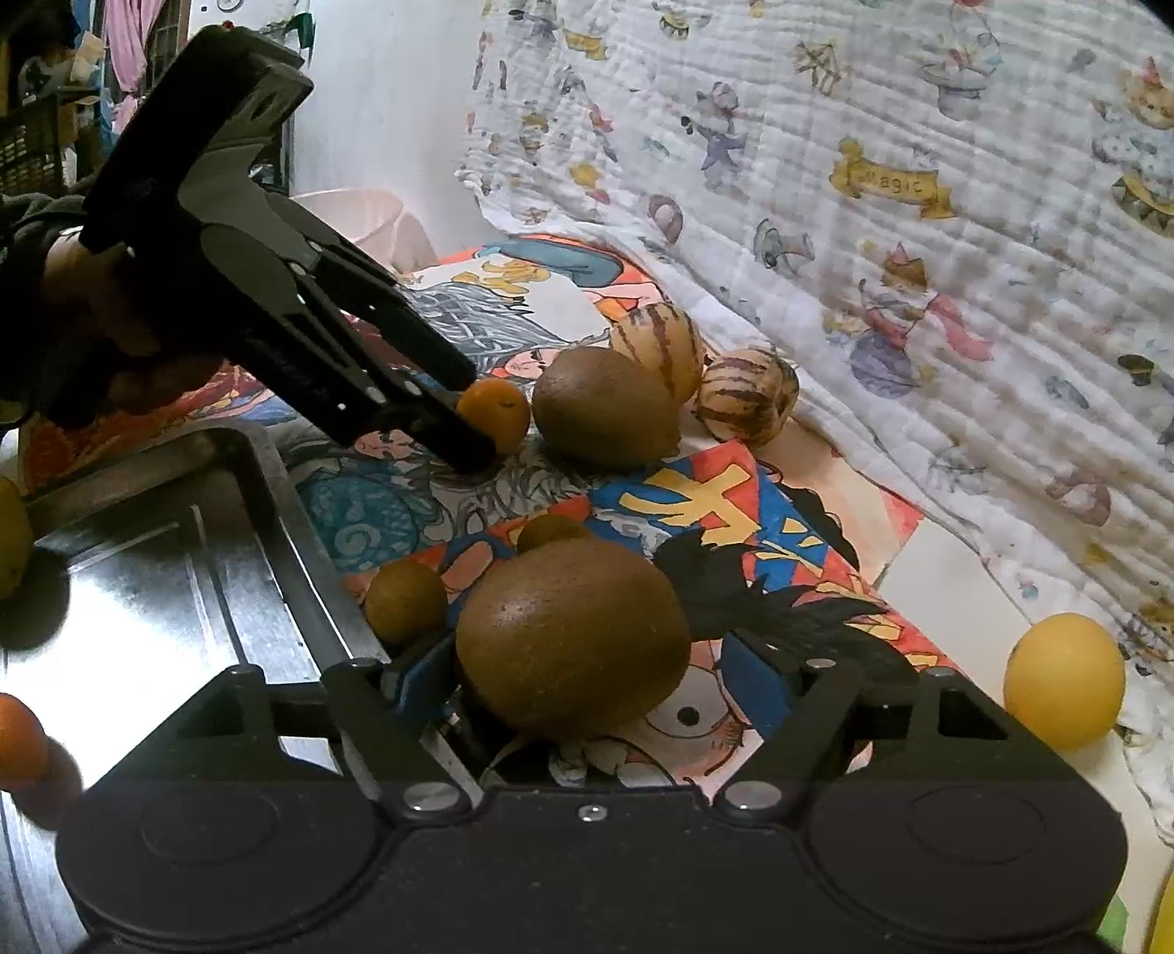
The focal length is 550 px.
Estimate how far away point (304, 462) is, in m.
0.22
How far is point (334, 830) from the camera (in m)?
0.04
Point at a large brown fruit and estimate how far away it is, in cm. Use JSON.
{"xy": [572, 641], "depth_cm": 12.8}
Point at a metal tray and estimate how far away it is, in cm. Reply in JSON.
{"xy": [181, 561], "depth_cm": 17.1}
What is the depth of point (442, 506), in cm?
21.6
